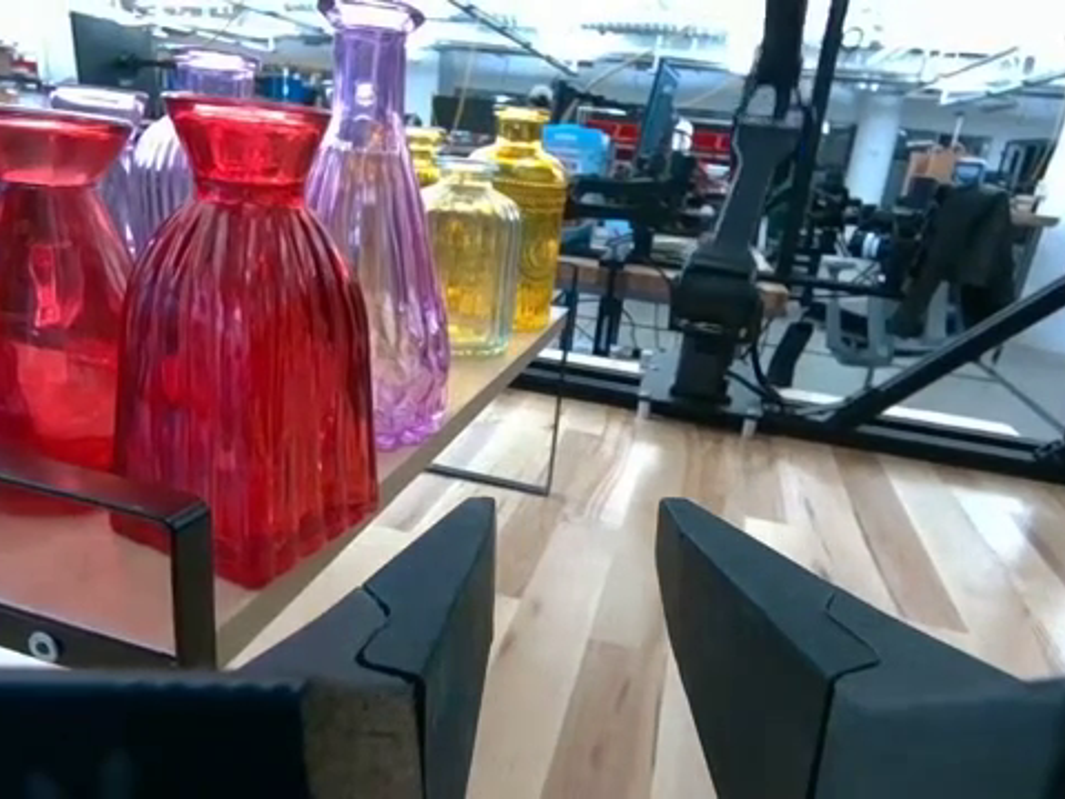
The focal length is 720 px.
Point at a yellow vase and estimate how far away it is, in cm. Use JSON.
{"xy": [529, 178], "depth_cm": 40.1}
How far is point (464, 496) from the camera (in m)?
0.55
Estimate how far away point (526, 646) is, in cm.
38.5
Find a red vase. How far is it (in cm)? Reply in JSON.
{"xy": [242, 385], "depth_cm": 16.7}
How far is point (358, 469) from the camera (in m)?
0.20
